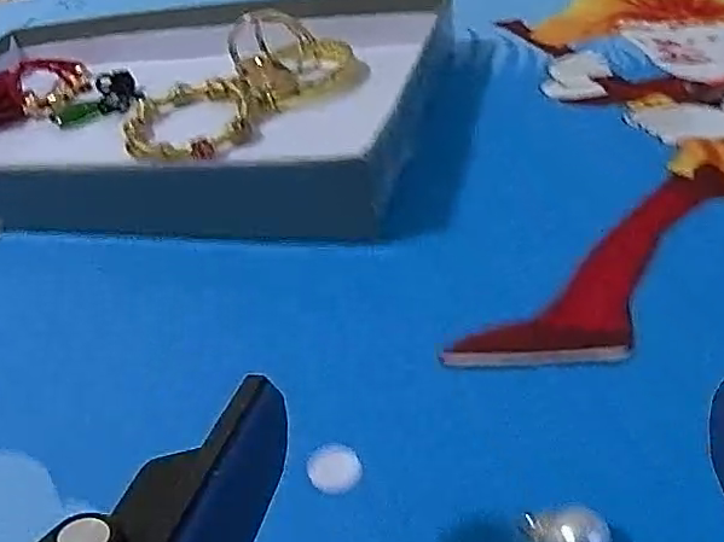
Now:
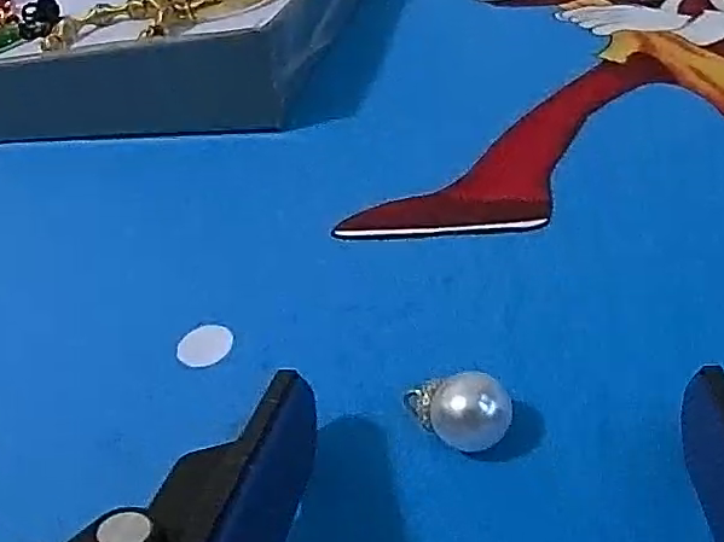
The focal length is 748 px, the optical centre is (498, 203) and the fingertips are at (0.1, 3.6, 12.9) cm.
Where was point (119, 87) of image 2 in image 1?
[215, 194]
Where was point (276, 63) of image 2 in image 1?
[374, 181]
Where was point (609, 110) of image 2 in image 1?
[680, 229]
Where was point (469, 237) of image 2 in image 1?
[564, 368]
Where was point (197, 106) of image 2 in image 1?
[294, 216]
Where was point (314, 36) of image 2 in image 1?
[404, 145]
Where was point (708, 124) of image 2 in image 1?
out of view
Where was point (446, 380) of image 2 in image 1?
[555, 512]
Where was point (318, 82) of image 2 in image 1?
[407, 189]
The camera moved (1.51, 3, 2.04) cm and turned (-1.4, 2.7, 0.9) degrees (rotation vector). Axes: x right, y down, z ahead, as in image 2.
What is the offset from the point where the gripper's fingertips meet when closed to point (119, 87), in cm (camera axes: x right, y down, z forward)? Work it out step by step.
In image 1: (215, 194)
Lens distortion: too large to triangulate
Depth by eye ≈ 20.8 cm
Right of the camera ≈ -11.7 cm
Down from the camera ≈ -3.6 cm
From the fingertips = (right, down, depth) - fingertips = (-11.7, -3.6, 20.8) - (0.1, 3.6, 12.9) = (-11.8, -7.2, 7.9) cm
Would closing now pinch that exact spot? no
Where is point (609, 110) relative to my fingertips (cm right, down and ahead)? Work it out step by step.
In image 1: (680, 229)
Lens distortion: small
Corrected for the turn = (680, 229) rotated by (1.4, -2.7, -0.9) degrees = (643, 208)
Parallax in y = 208 - 110 = 98 px
Pixels from centre = 208 - 203 = 5 px
Depth = (focal length * move down - pixels from centre * move ahead) / parallax = (748 * 3 - 5 * 2.04) / 98 = (2244 - 10.2) / 98 = 2233.8 / 98 = 22.8 cm
Right of the camera = (x - centre x) * depth / focal length = (609 - 498) * 22.8 / 748 = 3.4 cm
Down from the camera = (y - centre y) * depth / focal length = (110 - 203) * 22.8 / 748 = -2.8 cm
From the fingertips = (right, down, depth) - fingertips = (3.4, -2.8, 22.8) - (0.1, 3.6, 12.9) = (3.3, -6.4, 9.9) cm
Would closing now pinch that exact spot? no
